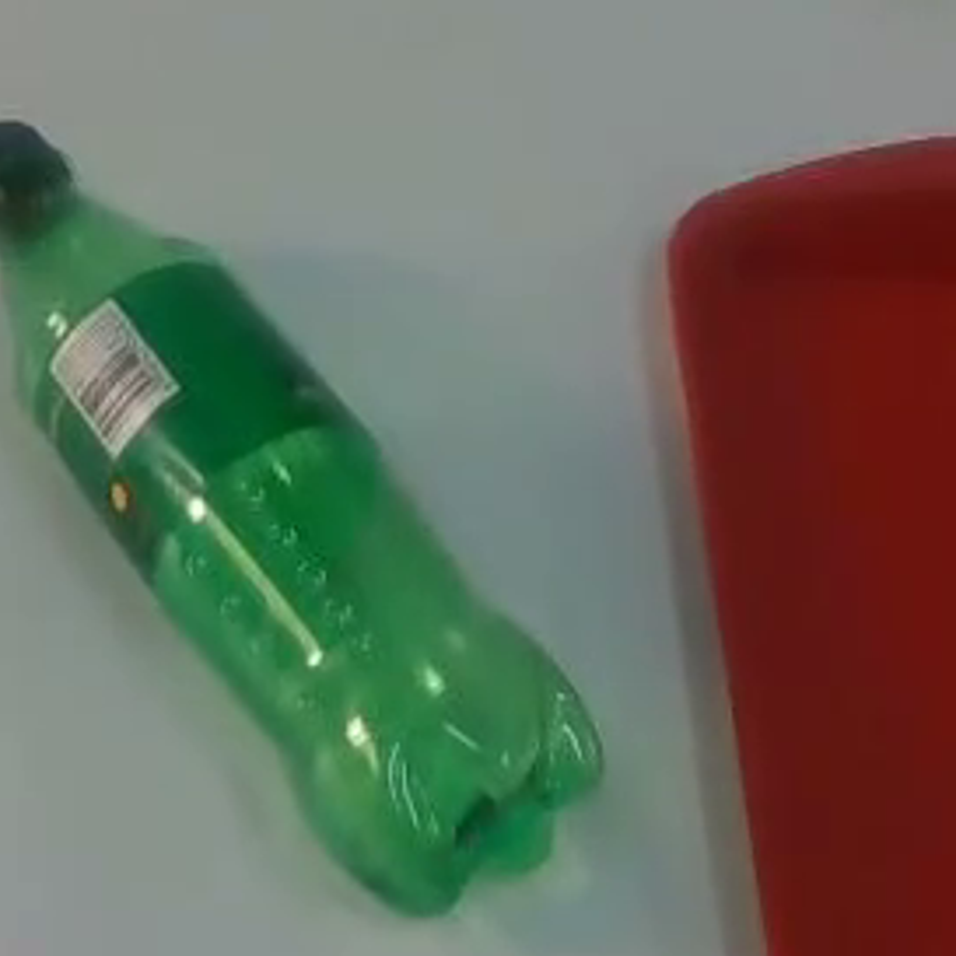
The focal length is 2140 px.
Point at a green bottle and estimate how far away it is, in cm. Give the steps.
Pixel: (428, 730)
Edge pixels: (151, 583), (352, 420)
Apparent size = sqrt((352 - 151)**2 + (583 - 420)**2) = 259 px
Actual size ~ 5.9 cm
Distance = focal length * actual size / apparent size = 2140 * 5.9 / 259 = 48.7 cm
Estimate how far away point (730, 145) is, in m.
0.65
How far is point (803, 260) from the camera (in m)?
0.61
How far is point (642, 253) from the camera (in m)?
0.61
